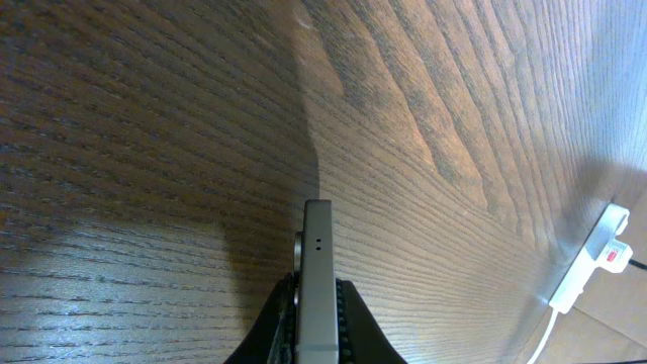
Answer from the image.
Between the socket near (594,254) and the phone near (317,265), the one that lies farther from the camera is the socket.
